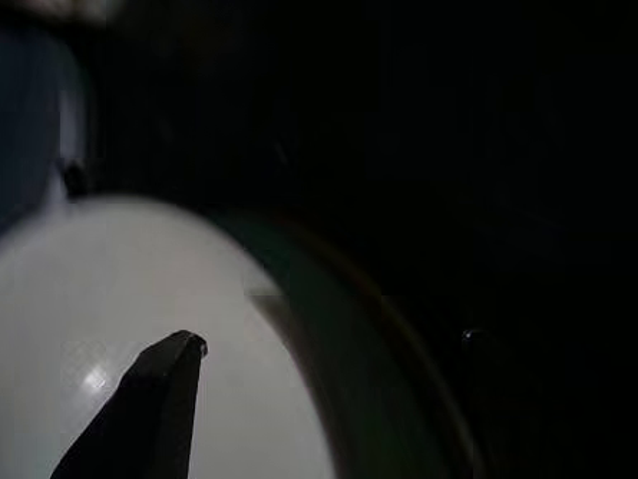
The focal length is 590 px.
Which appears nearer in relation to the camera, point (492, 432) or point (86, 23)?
point (492, 432)

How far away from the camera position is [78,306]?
0.513 feet

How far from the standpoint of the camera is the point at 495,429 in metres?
0.082

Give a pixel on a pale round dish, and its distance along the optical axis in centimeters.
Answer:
(48,360), 16.2 centimeters

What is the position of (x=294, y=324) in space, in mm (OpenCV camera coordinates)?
(-5, 16, 109)

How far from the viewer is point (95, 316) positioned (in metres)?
0.155

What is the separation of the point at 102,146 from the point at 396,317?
8.22 inches

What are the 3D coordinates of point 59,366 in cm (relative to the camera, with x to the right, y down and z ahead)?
(-7.5, 3.6, 16.1)

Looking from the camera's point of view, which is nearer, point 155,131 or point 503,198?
point 503,198

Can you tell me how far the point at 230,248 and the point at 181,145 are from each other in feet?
0.387

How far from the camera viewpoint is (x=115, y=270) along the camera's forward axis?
149mm

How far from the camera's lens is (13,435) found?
0.169 metres

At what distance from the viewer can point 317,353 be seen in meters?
0.105

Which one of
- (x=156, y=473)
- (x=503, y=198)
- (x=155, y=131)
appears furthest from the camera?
(x=155, y=131)

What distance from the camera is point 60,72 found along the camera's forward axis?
0.280 m

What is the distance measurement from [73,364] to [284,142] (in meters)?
0.093

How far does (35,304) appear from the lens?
161 mm
